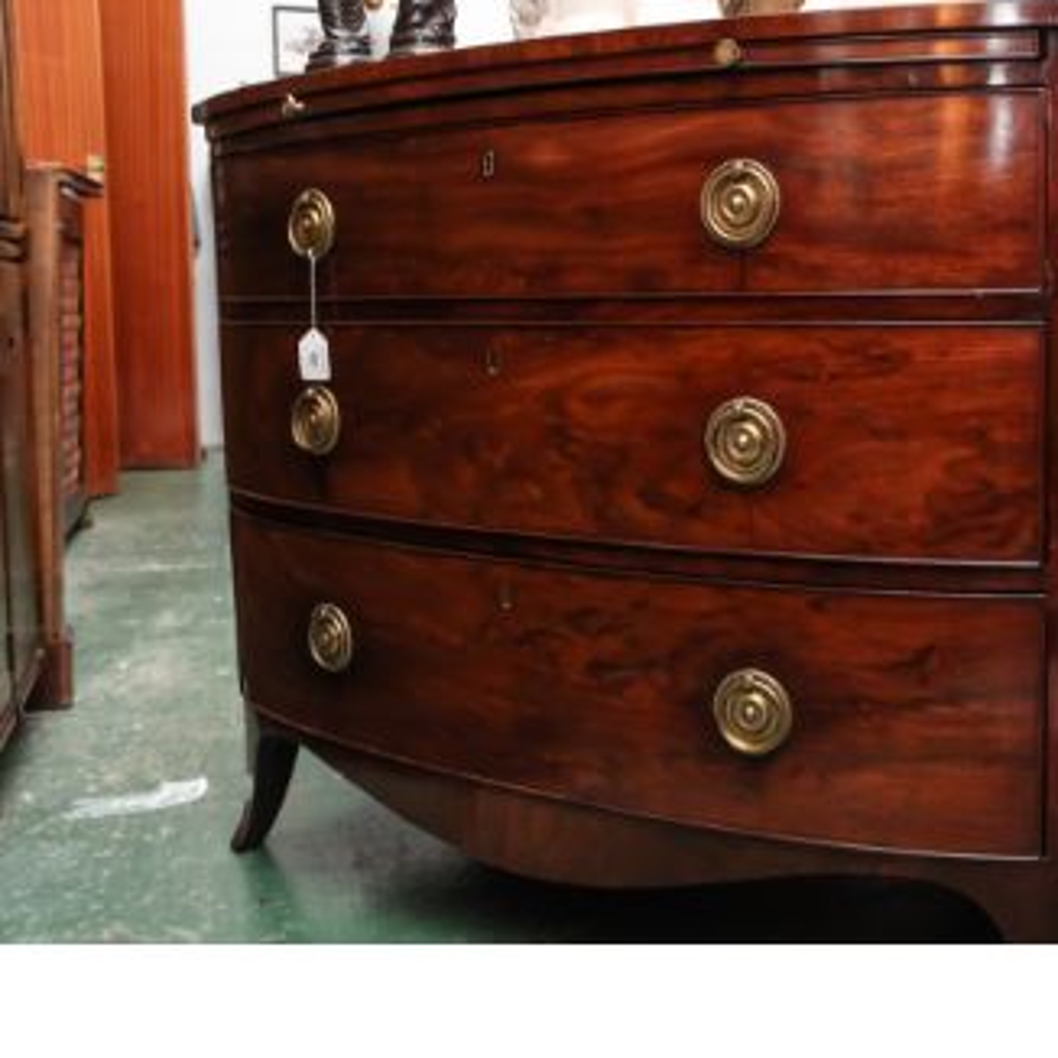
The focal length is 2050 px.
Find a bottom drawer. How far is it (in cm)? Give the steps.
Location: (657, 683)
Edge pixels: (241, 624), (1040, 748)
Apparent size = √((1040 − 241)² + (748 − 624)²) = 809 px
Physical size ≈ 79.8 cm
Distance from the camera = focal length × physical size ÷ apparent size = 2050 × 79.8 ÷ 809 = 202.2 cm
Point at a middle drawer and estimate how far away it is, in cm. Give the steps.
Location: (663, 436)
Edge pixels: (228, 417), (1040, 449)
Apparent size = √((1040 − 228)² + (449 − 417)²) = 813 px
Physical size ≈ 78.8 cm
Distance from the camera = focal length × physical size ÷ apparent size = 2050 × 78.8 ÷ 813 = 198.7 cm
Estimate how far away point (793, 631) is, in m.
1.966
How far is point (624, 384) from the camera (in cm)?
201.3
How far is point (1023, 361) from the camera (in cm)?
188.4
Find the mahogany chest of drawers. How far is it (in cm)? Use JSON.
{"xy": [735, 442], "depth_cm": 195.8}
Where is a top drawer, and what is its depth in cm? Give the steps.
Location: (660, 202)
Edge pixels: (219, 222), (1043, 183)
Apparent size = √((1043 − 219)² + (222 − 183)²) = 825 px
Physical size ≈ 79.3 cm
Distance from the camera = focal length × physical size ÷ apparent size = 2050 × 79.3 ÷ 825 = 197.0 cm
